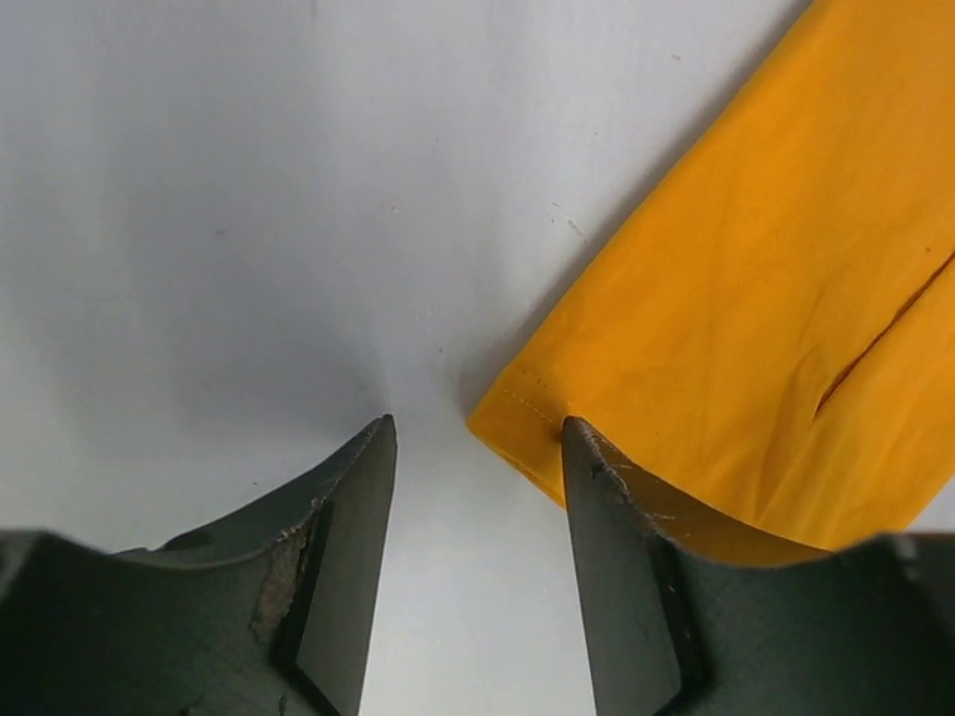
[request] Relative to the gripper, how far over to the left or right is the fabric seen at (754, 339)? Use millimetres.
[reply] 95 right
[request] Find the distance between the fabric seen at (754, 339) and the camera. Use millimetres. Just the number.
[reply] 198
